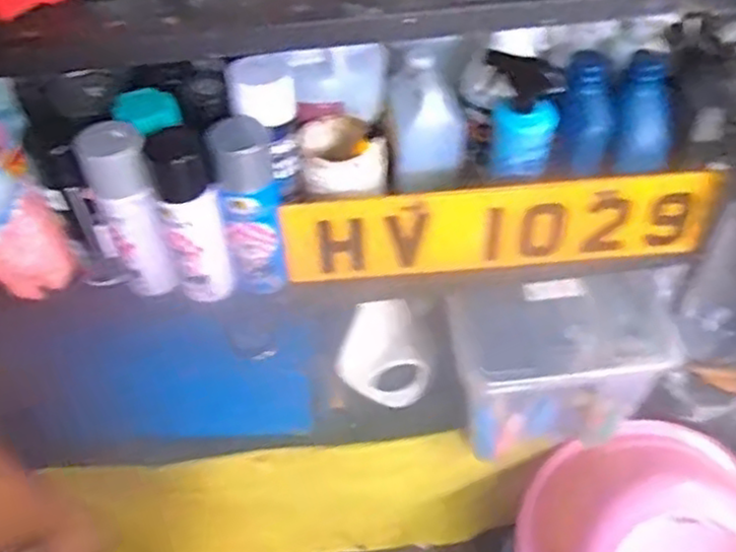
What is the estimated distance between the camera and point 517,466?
128.9cm

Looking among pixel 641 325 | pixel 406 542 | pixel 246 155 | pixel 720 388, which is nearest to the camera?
pixel 246 155

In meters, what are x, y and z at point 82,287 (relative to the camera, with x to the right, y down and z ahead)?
(-0.342, 0.014, 0.863)

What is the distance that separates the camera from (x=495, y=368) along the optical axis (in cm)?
91.2

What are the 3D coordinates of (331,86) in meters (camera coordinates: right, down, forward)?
(-0.043, -0.220, 0.837)

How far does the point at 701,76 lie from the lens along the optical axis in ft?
2.432

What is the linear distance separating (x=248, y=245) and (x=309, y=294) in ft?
0.418

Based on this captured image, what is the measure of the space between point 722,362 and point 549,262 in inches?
23.78

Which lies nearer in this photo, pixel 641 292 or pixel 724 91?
pixel 724 91

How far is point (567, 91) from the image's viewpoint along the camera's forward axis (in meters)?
0.777

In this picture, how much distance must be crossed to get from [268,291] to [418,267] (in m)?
0.183

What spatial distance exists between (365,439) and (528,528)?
0.328m

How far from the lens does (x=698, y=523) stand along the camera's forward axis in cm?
99.5

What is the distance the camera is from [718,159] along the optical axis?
0.791 m

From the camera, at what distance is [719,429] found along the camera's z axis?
124.3 centimetres

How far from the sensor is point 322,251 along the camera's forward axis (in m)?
0.832

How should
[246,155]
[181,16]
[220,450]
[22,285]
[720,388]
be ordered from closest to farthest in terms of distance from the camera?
[181,16] → [246,155] → [22,285] → [220,450] → [720,388]

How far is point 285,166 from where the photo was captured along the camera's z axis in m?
0.796

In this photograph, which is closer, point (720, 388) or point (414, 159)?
point (414, 159)

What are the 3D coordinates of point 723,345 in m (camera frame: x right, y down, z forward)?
(0.635, 0.124, 1.283)

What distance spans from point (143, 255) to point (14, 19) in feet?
0.932

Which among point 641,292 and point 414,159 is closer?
point 414,159

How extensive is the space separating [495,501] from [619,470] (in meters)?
0.278
